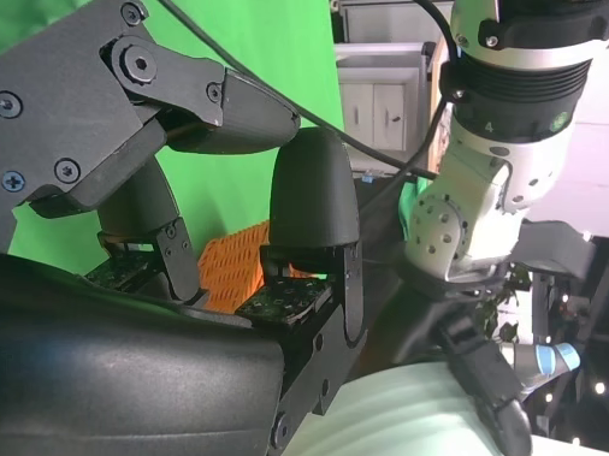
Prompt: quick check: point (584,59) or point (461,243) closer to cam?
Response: point (584,59)

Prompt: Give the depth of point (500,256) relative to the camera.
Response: 30.7 centimetres

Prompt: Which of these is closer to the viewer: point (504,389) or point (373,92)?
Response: point (504,389)

